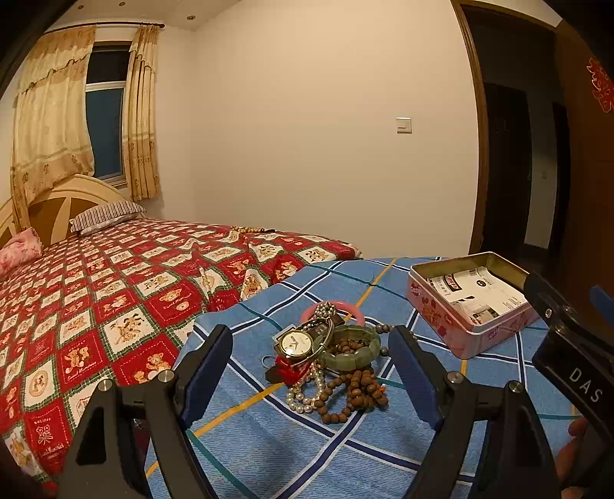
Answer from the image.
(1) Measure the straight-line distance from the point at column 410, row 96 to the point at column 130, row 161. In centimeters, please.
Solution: ~216.6 centimeters
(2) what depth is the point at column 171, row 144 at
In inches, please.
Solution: ~69.7 inches
